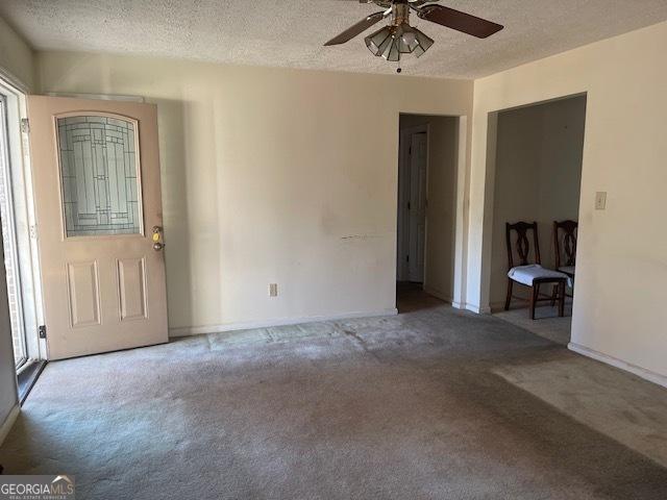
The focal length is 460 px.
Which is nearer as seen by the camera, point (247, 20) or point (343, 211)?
point (247, 20)

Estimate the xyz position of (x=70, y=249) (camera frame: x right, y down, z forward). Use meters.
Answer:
(-2.00, 0.00, 3.53)

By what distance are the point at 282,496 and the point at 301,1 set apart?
256cm

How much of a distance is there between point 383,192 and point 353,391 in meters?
2.21

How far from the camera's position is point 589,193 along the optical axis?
357cm

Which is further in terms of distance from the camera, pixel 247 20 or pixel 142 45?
pixel 142 45

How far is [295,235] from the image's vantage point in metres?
4.37

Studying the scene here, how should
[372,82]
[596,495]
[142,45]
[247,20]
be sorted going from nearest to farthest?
1. [596,495]
2. [247,20]
3. [142,45]
4. [372,82]

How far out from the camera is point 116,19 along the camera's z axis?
2.90 meters

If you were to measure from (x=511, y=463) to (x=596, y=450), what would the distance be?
487 millimetres

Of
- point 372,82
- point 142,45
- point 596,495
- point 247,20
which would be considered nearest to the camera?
point 596,495

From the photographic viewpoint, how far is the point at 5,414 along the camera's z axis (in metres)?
2.55

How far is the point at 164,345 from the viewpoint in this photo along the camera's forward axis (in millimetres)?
3898

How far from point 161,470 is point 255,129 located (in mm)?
2857

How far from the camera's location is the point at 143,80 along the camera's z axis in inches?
149

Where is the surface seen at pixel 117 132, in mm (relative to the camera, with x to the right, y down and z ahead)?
(-1702, -923, 3652)

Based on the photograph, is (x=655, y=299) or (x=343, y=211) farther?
(x=343, y=211)

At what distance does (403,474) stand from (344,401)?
78 cm

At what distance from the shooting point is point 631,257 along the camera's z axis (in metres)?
3.30

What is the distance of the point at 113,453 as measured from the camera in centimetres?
234

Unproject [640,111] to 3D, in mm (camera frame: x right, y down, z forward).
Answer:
(2103, -946, 3180)

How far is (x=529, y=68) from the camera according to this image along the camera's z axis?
4.07m

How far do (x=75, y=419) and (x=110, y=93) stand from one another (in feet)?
8.12
